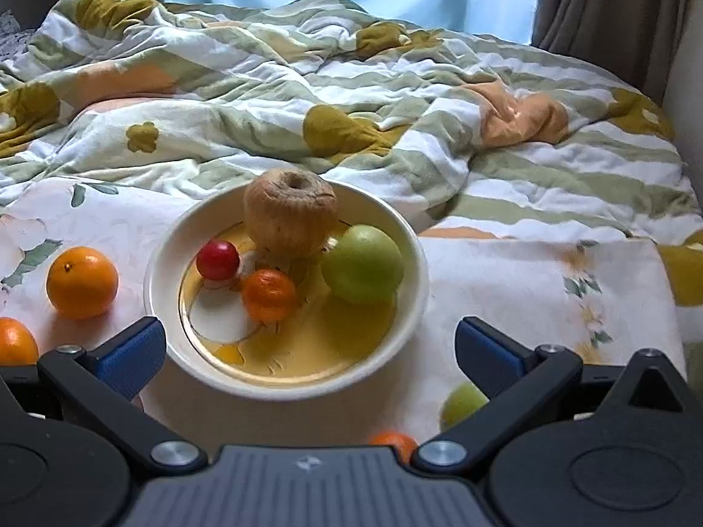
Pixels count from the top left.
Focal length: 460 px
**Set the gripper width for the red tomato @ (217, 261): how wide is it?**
roughly 1.3 in

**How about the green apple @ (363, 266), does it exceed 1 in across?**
Yes.

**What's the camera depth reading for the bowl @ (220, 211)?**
Depth: 14.7 in.

